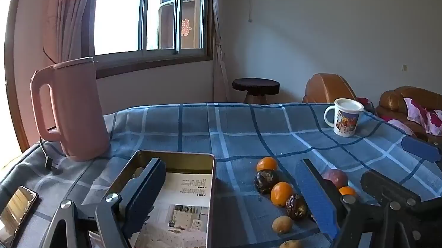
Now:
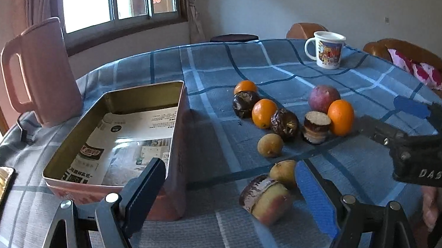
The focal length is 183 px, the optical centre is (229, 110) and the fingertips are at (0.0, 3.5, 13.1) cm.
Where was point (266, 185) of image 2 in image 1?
out of view
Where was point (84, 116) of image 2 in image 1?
[120, 172]
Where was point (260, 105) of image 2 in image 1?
[279, 187]
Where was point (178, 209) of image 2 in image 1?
out of view
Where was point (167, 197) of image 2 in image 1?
out of view
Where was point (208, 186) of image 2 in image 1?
out of view
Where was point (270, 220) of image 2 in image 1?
out of view
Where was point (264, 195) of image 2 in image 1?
out of view
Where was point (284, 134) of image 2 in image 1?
[295, 216]
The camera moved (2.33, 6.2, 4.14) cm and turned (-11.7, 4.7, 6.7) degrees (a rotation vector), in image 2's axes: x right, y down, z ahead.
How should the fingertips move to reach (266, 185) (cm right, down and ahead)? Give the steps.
Match in image 1: out of view, so can't triangulate
Depth ~ 12.5 cm
Right of the camera ~ 2.7 cm
Down from the camera ~ 5.5 cm
From the fingertips = (right, down, depth) - fingertips = (2.7, 5.5, 12.5) - (0.0, 3.5, 13.1) = (2.7, 2.0, -0.6) cm
Between the fingers? maybe
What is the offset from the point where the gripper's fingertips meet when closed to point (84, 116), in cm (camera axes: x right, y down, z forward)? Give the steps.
Match in image 1: (120, 172)
Lens distortion: too large to triangulate
Depth ~ 19.5 cm
Right of the camera ~ -20.1 cm
Down from the camera ~ 0.8 cm
From the fingertips = (right, down, depth) - fingertips = (-20.1, 0.8, 19.5) - (0.0, 3.5, 13.1) = (-20.1, -2.7, 6.4) cm
Between the fingers? no
